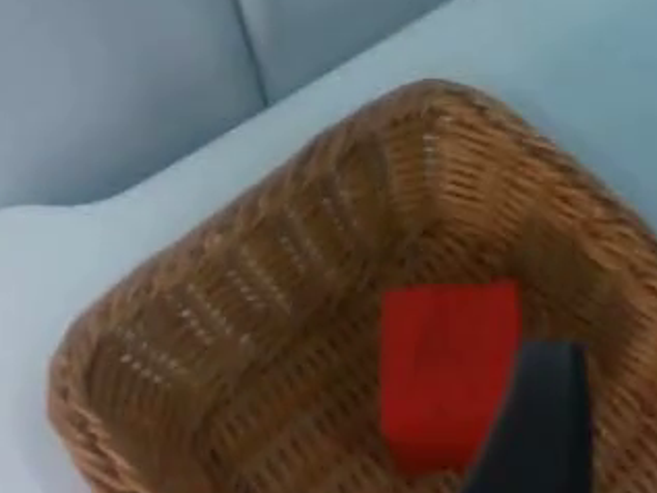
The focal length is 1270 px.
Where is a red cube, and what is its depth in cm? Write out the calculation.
Pixel: (442, 351)
Edge pixels: (450, 284), (450, 469)
Size in the image = 469 - 284 = 185 px
Real size ~ 6.5 cm
Depth = focal length * real size / size in the image = 1270 * 6.5 / 185 = 44.6 cm
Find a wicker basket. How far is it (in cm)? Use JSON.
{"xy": [243, 303], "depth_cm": 47.9}
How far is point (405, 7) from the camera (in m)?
0.640
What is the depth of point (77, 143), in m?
0.553
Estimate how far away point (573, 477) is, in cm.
8.8
